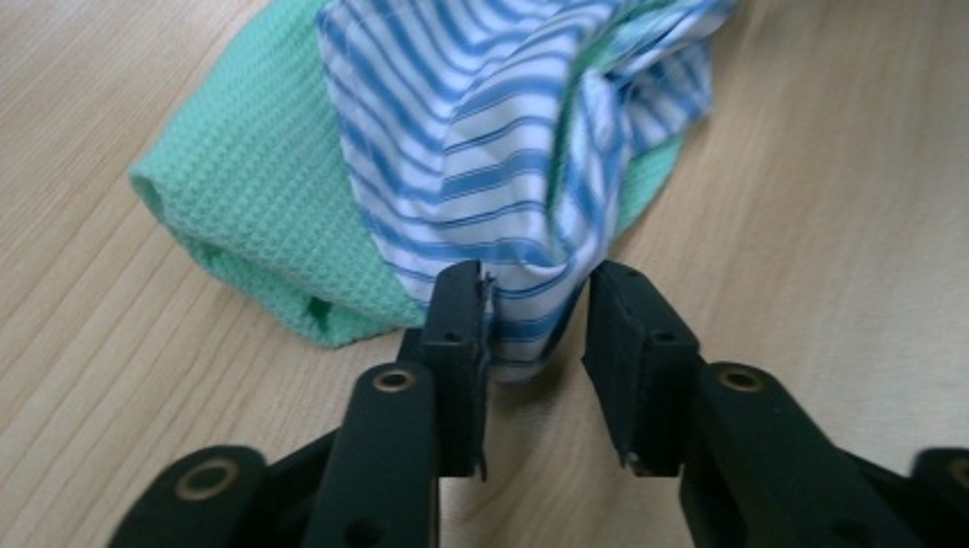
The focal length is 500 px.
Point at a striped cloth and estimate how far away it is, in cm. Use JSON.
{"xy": [503, 138], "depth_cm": 9.7}
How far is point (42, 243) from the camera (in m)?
0.14
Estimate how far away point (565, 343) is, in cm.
11.9
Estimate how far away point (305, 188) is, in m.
0.11
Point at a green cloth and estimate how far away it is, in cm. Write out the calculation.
Pixel: (257, 206)
Opposite edges: (219, 62), (304, 336)
Size in the image = √((304 − 219)² + (336 − 62)²) = 287 px
Real size ≈ 6.6 cm
Distance from the camera = focal length × real size ÷ size in the image = 500 × 6.6 ÷ 287 = 11.5 cm
